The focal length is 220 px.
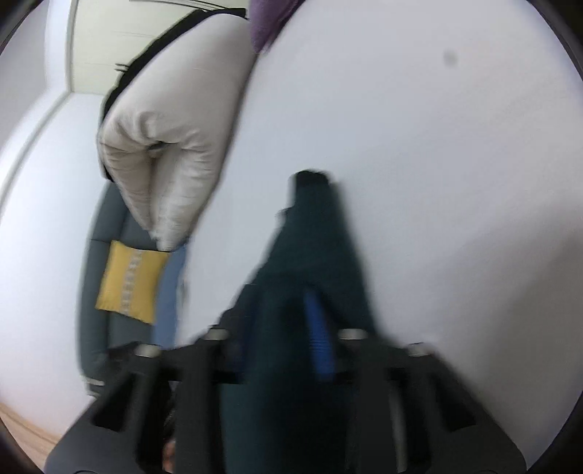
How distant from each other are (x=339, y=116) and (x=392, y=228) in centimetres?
7.9

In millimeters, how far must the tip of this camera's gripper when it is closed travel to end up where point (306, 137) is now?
113

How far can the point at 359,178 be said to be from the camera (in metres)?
0.100

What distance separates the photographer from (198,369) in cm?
5.4

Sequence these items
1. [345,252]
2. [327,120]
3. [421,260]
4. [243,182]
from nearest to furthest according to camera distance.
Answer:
[421,260]
[345,252]
[327,120]
[243,182]

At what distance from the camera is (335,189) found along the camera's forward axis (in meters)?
0.115

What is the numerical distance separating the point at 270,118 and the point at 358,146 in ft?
0.561

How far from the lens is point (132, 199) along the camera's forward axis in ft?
2.240

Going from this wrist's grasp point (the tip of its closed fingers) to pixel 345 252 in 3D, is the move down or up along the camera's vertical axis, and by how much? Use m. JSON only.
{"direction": "up", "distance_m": 0.030}

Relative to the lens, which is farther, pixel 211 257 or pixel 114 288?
pixel 114 288

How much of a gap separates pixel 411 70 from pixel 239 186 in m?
0.257

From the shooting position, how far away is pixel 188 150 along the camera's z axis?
16.53 inches

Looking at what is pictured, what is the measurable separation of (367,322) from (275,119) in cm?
21.6

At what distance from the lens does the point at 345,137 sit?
113mm

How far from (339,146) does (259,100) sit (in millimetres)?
259

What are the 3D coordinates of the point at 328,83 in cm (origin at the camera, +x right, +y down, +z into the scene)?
(3.3, -11.2, 13.6)

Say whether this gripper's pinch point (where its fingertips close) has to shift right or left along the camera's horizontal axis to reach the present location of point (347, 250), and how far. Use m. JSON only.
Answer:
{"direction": "right", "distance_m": 0.027}

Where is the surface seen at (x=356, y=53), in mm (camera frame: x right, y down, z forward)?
(48, -122, 108)

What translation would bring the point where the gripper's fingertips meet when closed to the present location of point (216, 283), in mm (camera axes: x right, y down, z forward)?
(-101, 32, 196)

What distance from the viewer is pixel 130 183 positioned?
590mm

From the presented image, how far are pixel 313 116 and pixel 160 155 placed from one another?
1.858 ft

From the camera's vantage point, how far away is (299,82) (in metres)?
0.182

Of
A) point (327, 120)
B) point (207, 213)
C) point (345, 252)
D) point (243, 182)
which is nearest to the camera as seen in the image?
point (345, 252)

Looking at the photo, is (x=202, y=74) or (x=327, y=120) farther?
(x=202, y=74)

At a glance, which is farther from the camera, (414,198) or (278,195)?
(278,195)

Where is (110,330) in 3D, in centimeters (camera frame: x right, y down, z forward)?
(-105.4, 56.5, 99.8)

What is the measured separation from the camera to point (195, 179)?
0.478 m
